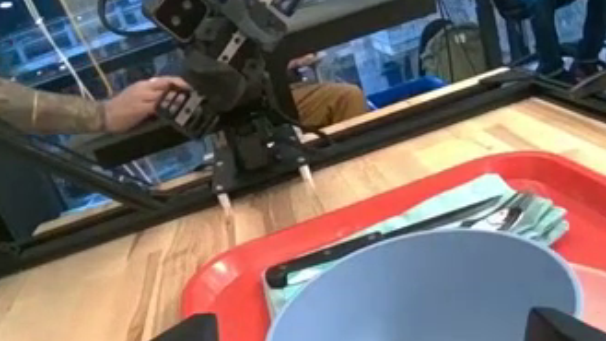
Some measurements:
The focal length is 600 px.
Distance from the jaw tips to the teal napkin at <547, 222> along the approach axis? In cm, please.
about 32.9cm
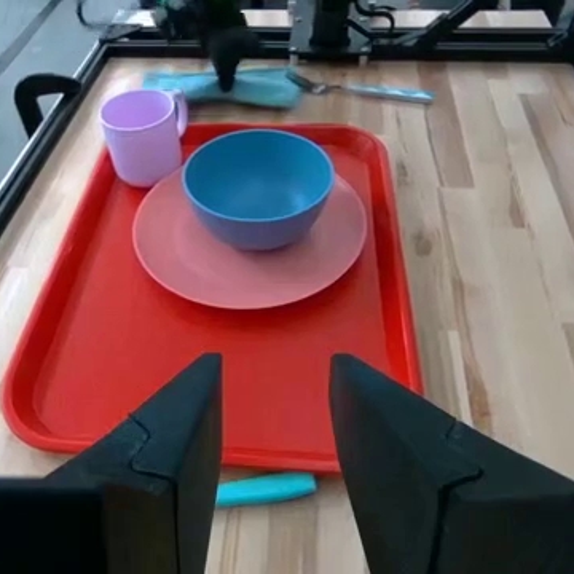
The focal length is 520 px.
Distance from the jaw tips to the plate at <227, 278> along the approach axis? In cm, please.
about 39.7cm
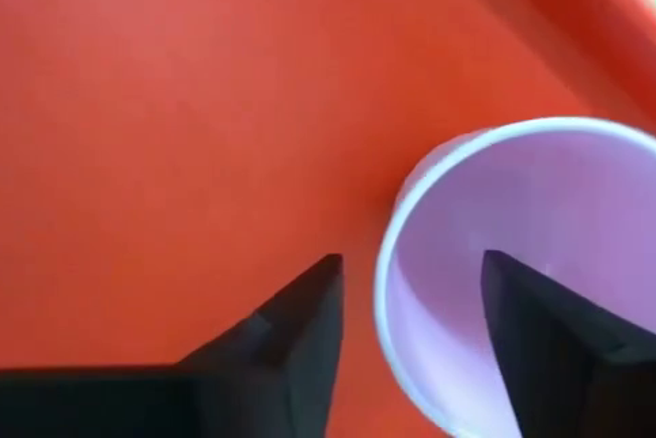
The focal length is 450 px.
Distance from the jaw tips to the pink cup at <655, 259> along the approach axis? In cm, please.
about 1.5cm
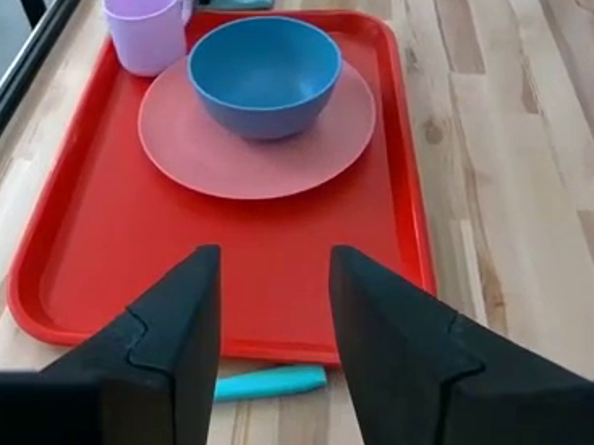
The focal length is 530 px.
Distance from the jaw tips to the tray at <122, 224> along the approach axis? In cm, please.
about 35.3cm
